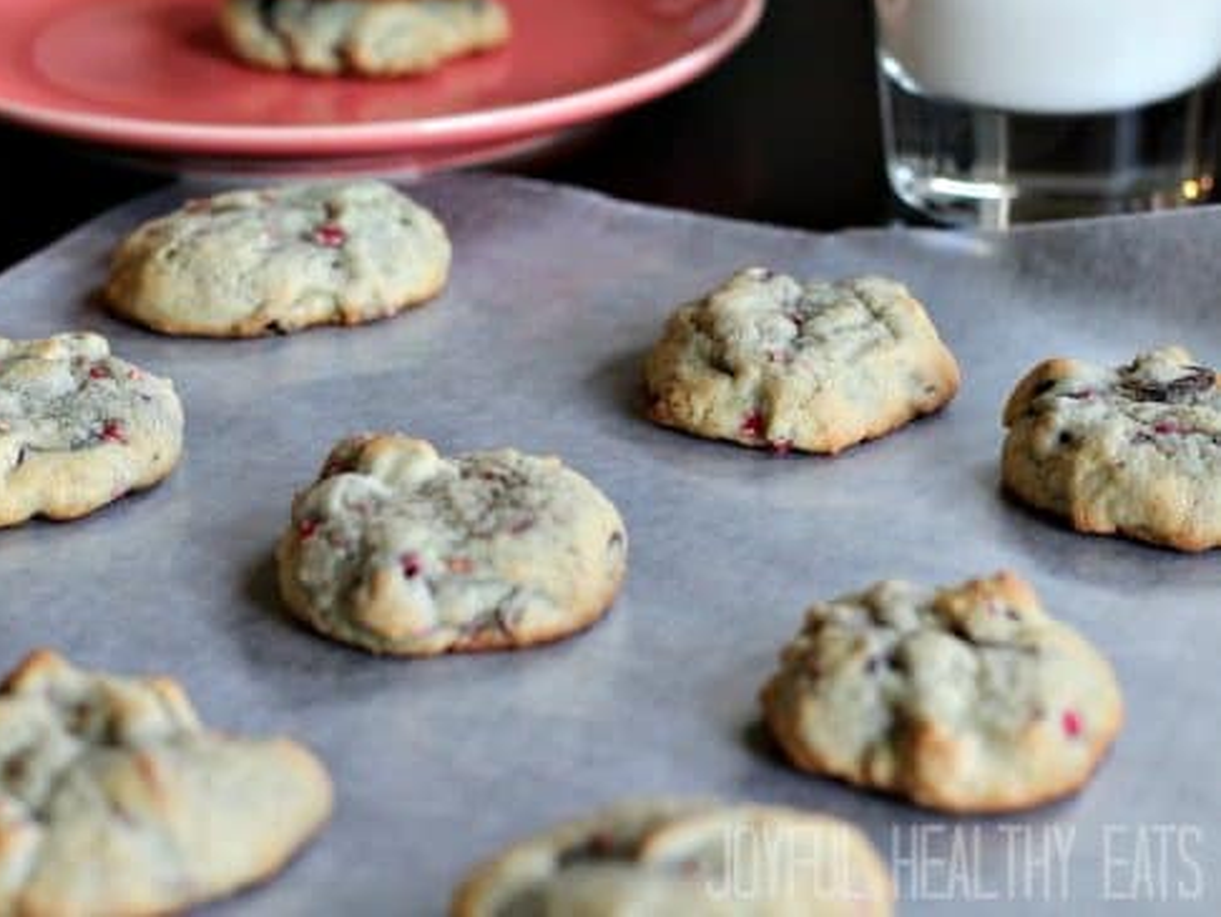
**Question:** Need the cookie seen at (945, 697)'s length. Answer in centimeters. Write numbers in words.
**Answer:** Six centimetres.

